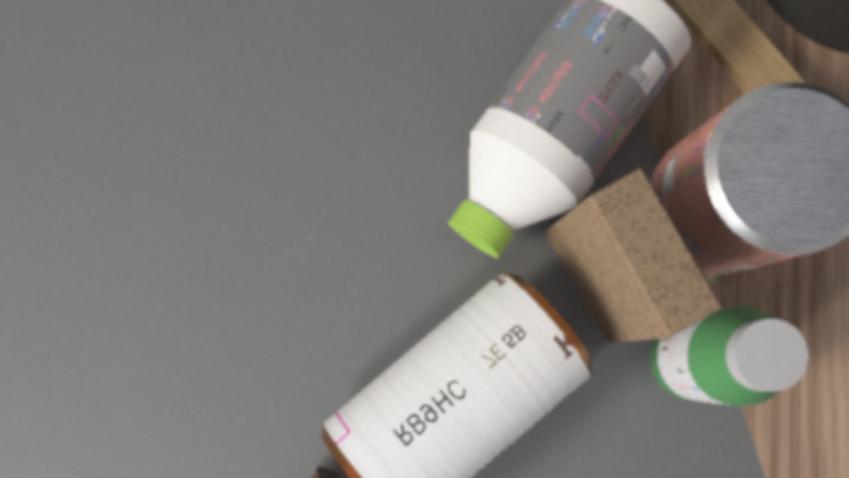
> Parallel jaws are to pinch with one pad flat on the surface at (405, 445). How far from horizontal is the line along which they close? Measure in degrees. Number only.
87
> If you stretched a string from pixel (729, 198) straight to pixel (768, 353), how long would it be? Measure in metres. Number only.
0.07
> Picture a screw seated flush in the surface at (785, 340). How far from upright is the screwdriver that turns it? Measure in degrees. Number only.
0
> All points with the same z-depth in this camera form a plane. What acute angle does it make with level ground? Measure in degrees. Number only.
7
